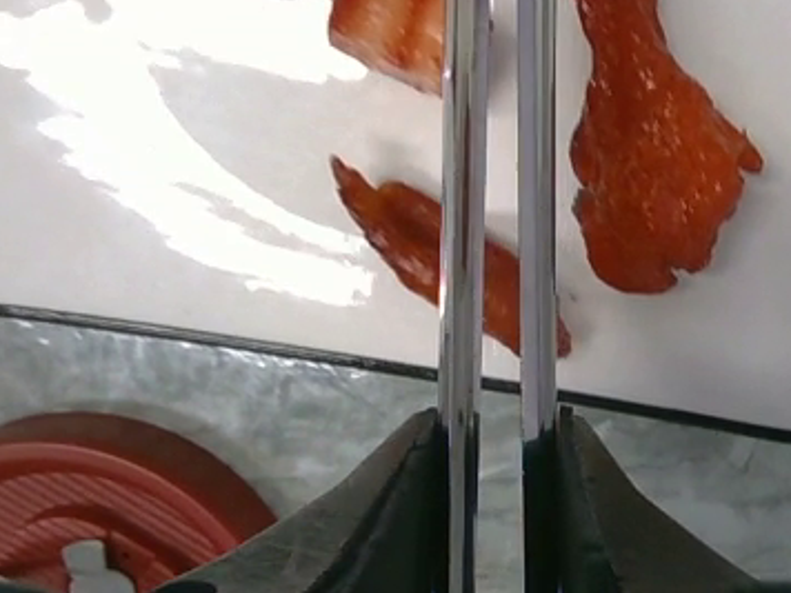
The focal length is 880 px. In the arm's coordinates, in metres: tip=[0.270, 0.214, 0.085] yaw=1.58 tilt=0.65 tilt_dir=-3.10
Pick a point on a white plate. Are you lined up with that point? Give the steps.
White plate: at (138, 98)
Going straight down, the gripper lands at: (513, 356)
Error right in the picture ≈ -0.084 m
Error up in the picture ≈ 0.059 m
Picture right, in the arm's axes = (cos(yaw), sin(yaw)) = (cos(1.58), sin(1.58)) = (-0.009, 1.000)
Picture up, in the arm's axes = (-sin(yaw), cos(yaw)) = (-1.000, -0.009)
Move = error right × picture right + error up × picture up = -0.084 × (-0.009, 1.000) + 0.059 × (-1.000, -0.009) = (-0.058, -0.085) m
New position = tip + move = (0.270, 0.214) + (-0.058, -0.085) = (0.212, 0.129) m
Distance to move = √((-0.058)² + (-0.085)²) = 0.103 m
Lined up (within 0.02 m)? 0.103 ≥ 0.02, so no
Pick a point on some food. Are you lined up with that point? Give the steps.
Food: at (661, 163)
Going straight down, the gripper lands at: (513, 356)
Error right in the picture ≈ 0.031 m
Error up in the picture ≈ 0.045 m
Picture right, in the arm's axes = (cos(yaw), sin(yaw)) = (cos(1.58), sin(1.58)) = (-0.009, 1.000)
Picture up, in the arm's axes = (-sin(yaw), cos(yaw)) = (-1.000, -0.009)
Move = error right × picture right + error up × picture up = 0.031 × (-0.009, 1.000) + 0.045 × (-1.000, -0.009) = (-0.045, 0.031) m
New position = tip + move = (0.270, 0.214) + (-0.045, 0.031) = (0.225, 0.245) m
Distance to move = √((-0.045)² + 0.031²) = 0.055 m
Lined up (within 0.02 m)? 0.055 ≥ 0.02, so no
